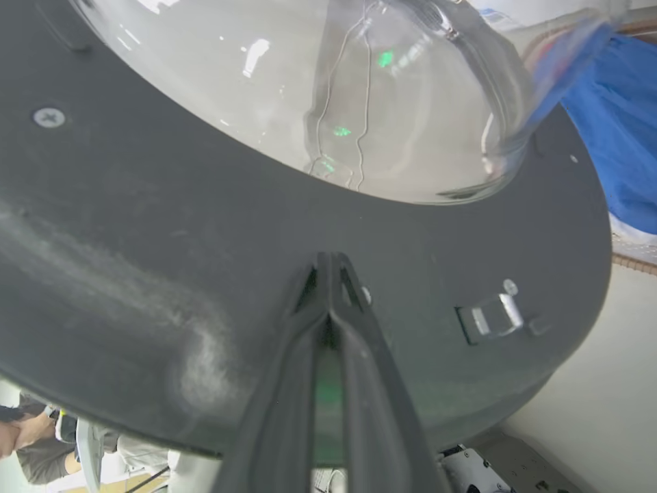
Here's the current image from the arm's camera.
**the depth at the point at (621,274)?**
473mm

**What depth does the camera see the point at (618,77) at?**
349mm

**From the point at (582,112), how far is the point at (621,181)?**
91mm

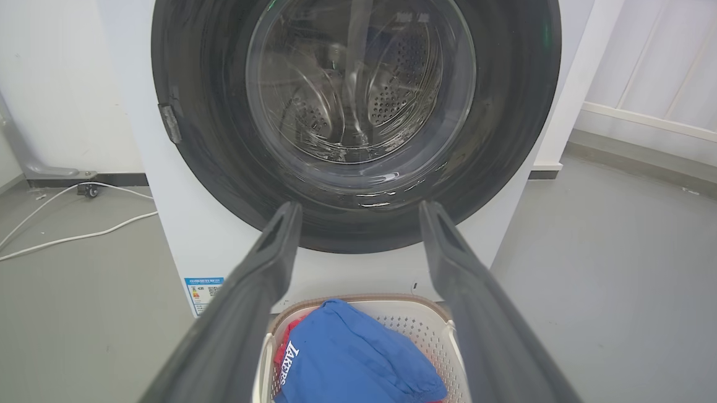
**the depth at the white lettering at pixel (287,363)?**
450mm

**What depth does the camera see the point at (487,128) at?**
413mm

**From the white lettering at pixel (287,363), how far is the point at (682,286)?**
1046mm

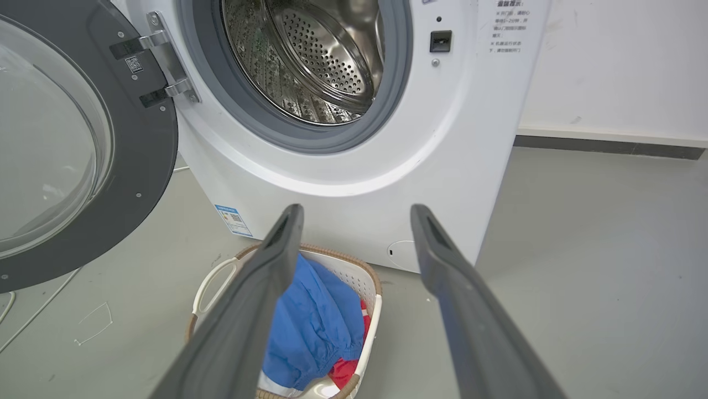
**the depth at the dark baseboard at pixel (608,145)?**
822mm

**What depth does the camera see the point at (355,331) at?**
460mm

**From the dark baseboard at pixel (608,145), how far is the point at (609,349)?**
656mm

